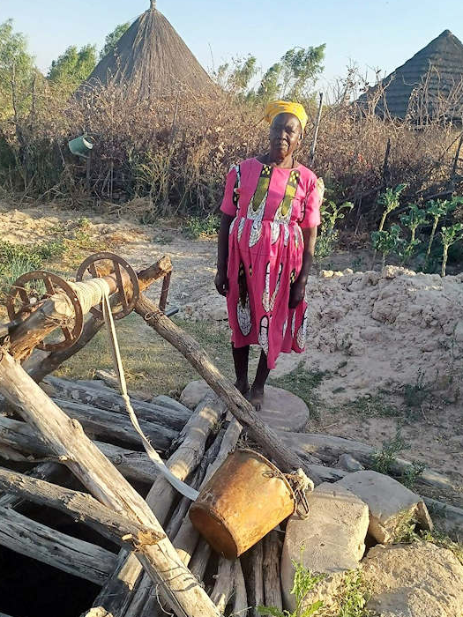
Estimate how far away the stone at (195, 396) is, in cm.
383.8
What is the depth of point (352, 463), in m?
3.08
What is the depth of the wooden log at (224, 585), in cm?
208.4
